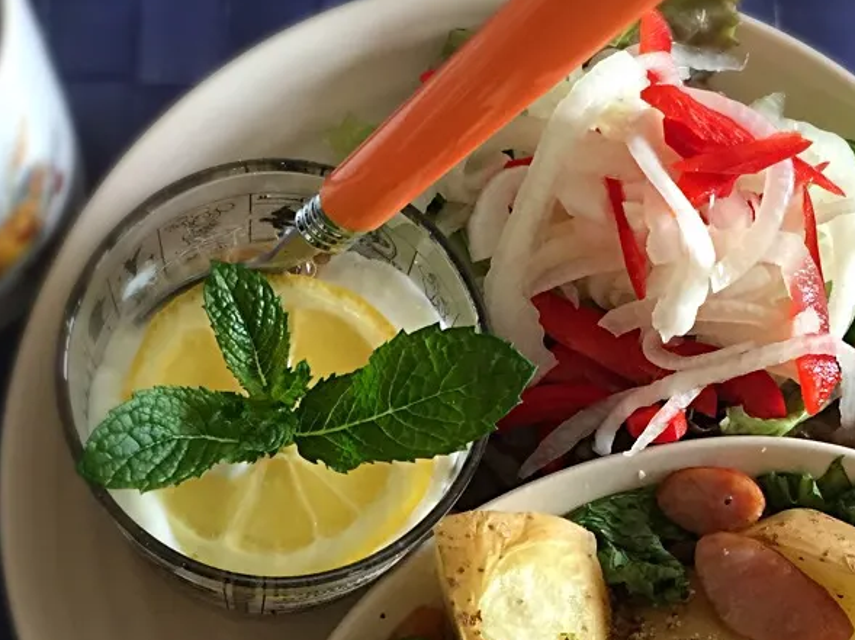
Prompt: how far the spoon in salad bowl @ (520, 54) from the potato wedge @ (524, 627)
Response: Looks like 11.3 cm.

Prompt: how far the small glass bowl @ (179, 264) from the mint sprig @ (292, 411)
Response: Looks like 5.5 cm.

Prompt: how far pixel (273, 544) from pixel (563, 299)
Response: Looks like 7.7 cm.

Prompt: how far pixel (838, 399) from the lemon slice @ (280, 485)
Response: Looks like 11.4 cm.

Prompt: i need the depth for pixel (838, 399)
Response: Its depth is about 44.0 cm.

Prompt: Distance from camera: which is greater, the spoon in salad bowl @ (520, 54) or the small glass bowl @ (179, 264)?
Response: I think the small glass bowl.

Prompt: What depth does the camera see the mint sprig @ (292, 411) at?
Response: Around 39.3 cm.

